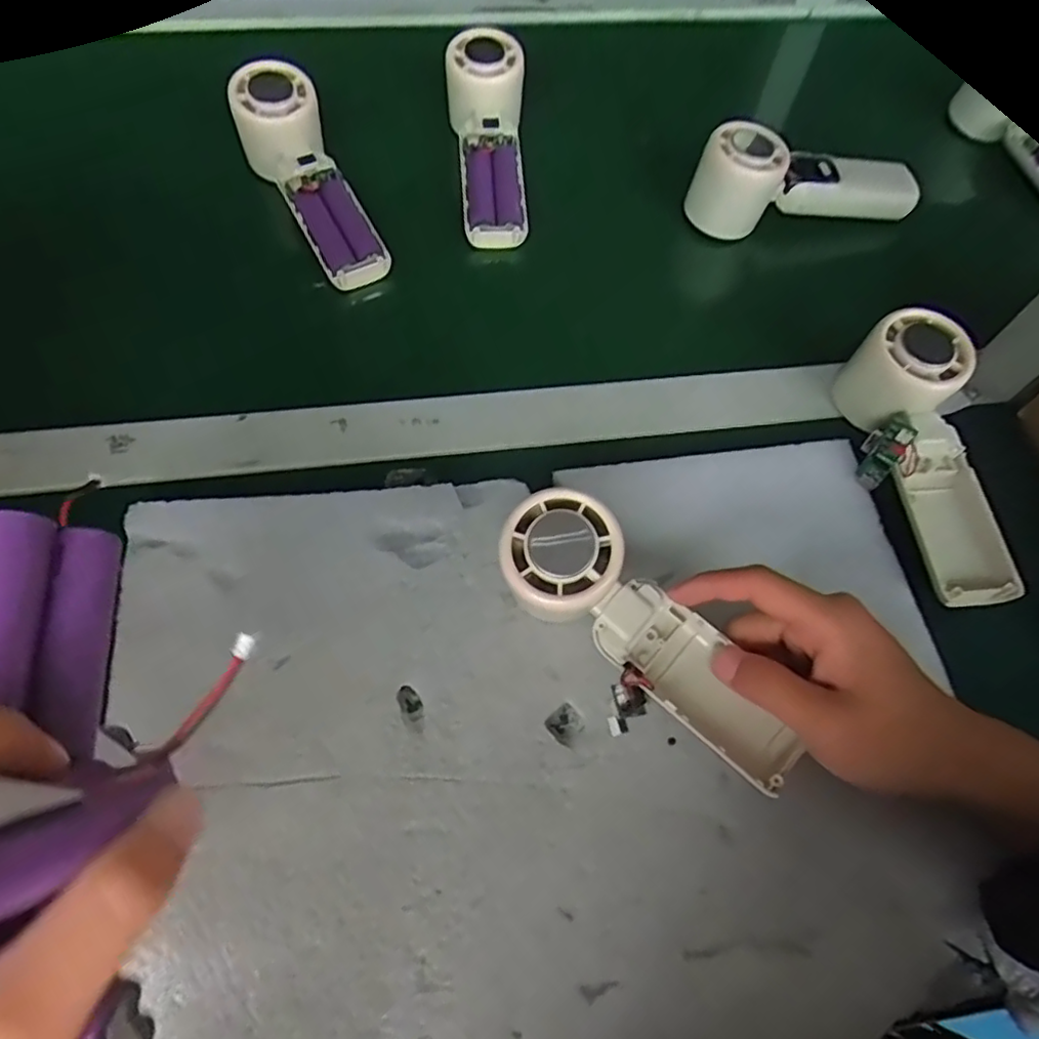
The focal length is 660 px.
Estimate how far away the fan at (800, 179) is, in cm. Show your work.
Edges: (703, 148), (916, 207)
True size ≈ 15.9 cm
Apparent size = √((916 − 703)² + (207 − 148)²) = 221 px
Distance = focal length × true size ÷ apparent size = 660 × 15.9 ÷ 221 = 47.5 cm
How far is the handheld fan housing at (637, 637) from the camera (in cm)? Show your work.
Edges: (516, 508), (784, 776)
True size ≈ 17.2 cm
Apparent size = √((784 − 516)² + (776 − 508)²) = 379 px
Distance = focal length × true size ÷ apparent size = 660 × 17.2 ÷ 379 = 30.0 cm
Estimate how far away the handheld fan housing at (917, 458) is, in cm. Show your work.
Edges: (890, 312), (952, 609)
True size ≈ 16.7 cm
Apparent size = √((952 − 890)² + (609 − 312)²) = 303 px
Distance = focal length × true size ÷ apparent size = 660 × 16.7 ÷ 303 = 36.4 cm
